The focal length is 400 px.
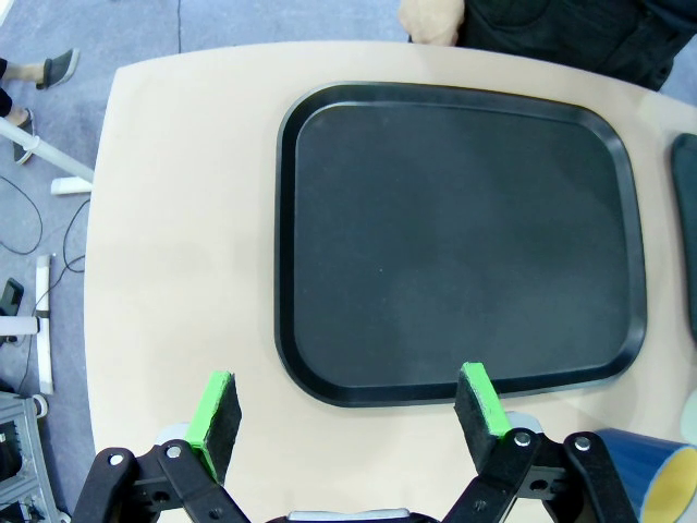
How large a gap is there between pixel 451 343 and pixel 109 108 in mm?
390

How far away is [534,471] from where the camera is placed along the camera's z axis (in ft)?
0.28

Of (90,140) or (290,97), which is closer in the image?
(290,97)

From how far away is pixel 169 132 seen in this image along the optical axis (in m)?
0.32

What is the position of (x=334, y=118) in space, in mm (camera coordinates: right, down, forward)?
(-10, -129, 323)

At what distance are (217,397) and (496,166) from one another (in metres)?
0.30

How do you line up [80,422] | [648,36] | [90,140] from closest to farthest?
1. [648,36]
2. [80,422]
3. [90,140]

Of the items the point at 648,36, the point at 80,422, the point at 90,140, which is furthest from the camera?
the point at 90,140

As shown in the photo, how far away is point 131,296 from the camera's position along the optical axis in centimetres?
30.5

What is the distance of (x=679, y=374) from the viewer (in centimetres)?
31.6

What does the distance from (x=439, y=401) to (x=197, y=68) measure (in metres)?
0.37

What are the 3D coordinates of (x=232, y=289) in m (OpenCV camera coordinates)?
(-0.092, 0.017, 0.309)

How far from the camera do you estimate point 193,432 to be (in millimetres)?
101

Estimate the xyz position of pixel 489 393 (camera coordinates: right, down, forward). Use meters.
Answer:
(0.045, 0.040, 0.115)

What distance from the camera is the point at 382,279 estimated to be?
311 millimetres

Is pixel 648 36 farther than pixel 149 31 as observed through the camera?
No

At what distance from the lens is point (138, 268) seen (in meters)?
0.31

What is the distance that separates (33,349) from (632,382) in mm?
1631

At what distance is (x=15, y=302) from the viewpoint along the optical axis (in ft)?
3.55

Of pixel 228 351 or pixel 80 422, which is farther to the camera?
pixel 80 422

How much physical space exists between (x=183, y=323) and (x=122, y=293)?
0.06 metres

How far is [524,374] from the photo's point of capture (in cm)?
30.7

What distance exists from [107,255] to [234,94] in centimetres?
18.5
